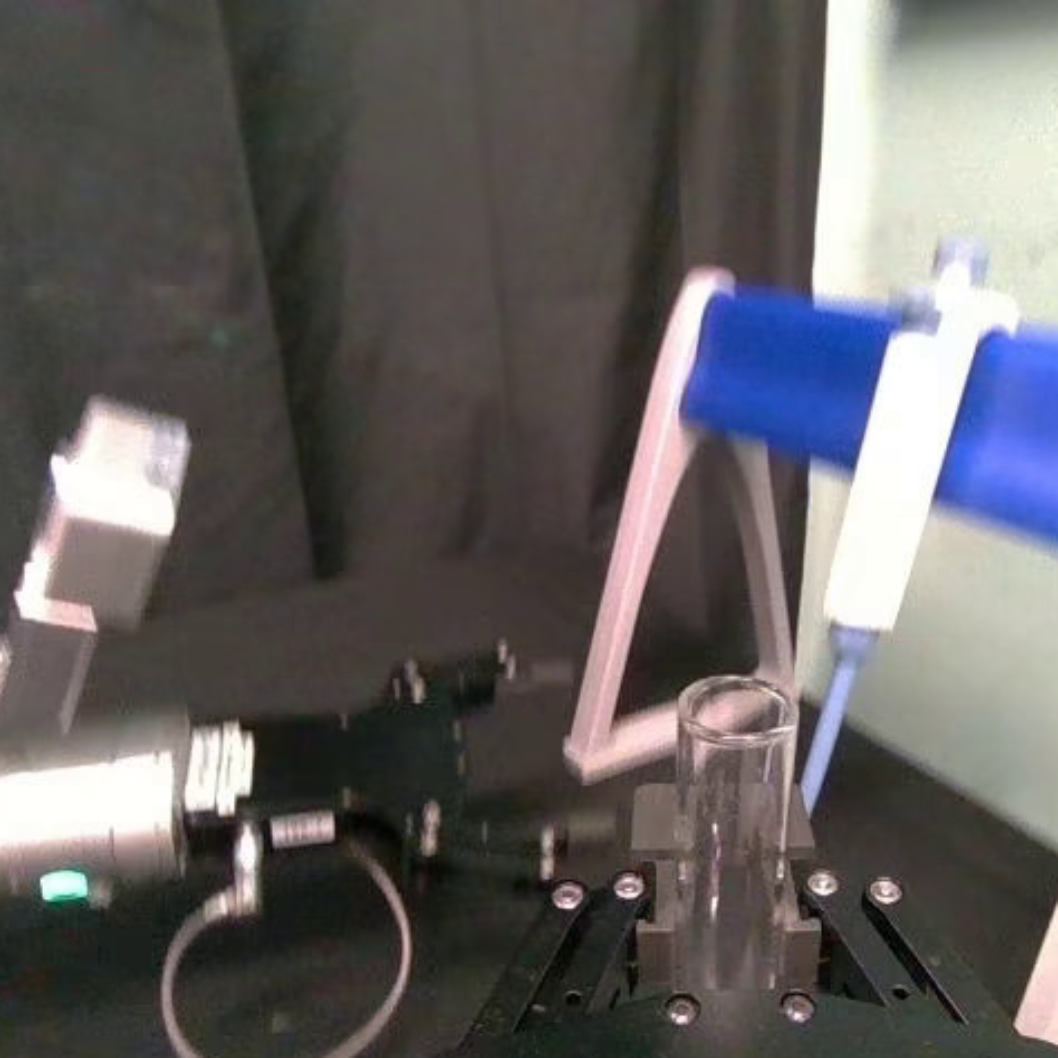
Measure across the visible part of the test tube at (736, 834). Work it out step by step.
True size: about 1.7 cm
Edge pixels: (676, 832), (785, 837)
Size in the image = sqrt((785 - 676)^2 + (837 - 832)^2) = 109 px
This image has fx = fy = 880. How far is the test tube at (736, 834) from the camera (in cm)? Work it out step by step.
Depth = focal length * true size / size in the image = 880 * 1.7 / 109 = 13.7 cm
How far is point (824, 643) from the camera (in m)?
0.961
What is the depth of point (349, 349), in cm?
69.1
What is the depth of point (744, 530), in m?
0.538
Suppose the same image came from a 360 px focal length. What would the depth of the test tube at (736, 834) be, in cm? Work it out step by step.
Depth = focal length * true size / size in the image = 360 * 1.7 / 109 = 5.6 cm
